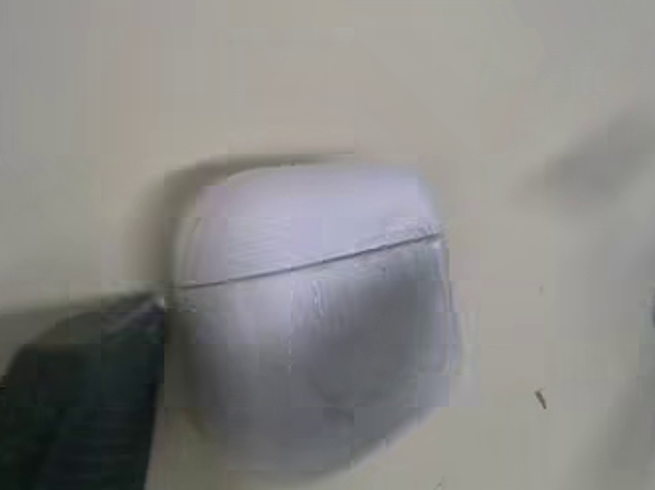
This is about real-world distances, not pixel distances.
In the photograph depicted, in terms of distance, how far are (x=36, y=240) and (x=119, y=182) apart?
1.3 cm

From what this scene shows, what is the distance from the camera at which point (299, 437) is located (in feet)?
0.307

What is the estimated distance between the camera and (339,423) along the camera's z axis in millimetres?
96

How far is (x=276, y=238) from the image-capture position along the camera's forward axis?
0.094 meters

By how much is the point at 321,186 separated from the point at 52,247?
0.035 m

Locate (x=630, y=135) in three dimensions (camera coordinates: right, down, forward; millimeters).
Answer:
(98, -35, 245)

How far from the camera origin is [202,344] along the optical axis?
0.096 metres

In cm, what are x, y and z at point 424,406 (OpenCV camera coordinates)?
(1.4, 2.3, 10.7)

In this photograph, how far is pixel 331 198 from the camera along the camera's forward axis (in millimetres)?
102

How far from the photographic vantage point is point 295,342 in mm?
94

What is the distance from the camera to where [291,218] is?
0.096m

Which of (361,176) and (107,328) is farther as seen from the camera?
(361,176)

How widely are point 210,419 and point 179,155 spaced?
35mm

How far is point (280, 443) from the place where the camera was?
93 millimetres

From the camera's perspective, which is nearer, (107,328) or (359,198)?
(107,328)

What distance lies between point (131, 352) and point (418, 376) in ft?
0.136

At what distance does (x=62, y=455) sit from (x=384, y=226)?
2.15 inches

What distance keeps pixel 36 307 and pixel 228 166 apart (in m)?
0.034

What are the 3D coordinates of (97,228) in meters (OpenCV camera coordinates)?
(-0.028, -0.002, 0.094)

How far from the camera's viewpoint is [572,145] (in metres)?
0.212
